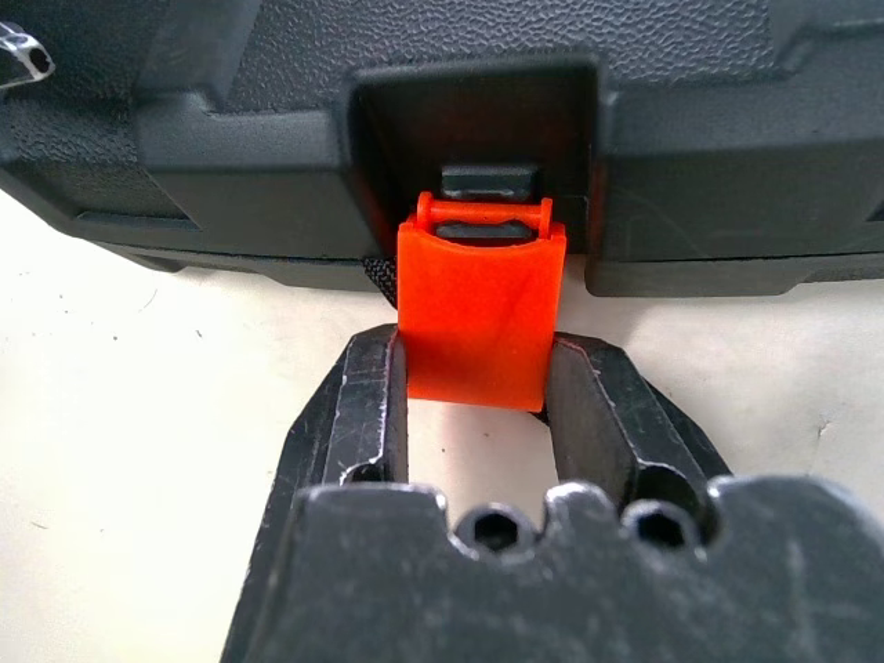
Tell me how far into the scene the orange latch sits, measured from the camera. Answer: 9.7 cm.
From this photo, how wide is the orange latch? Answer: 2.9 cm.
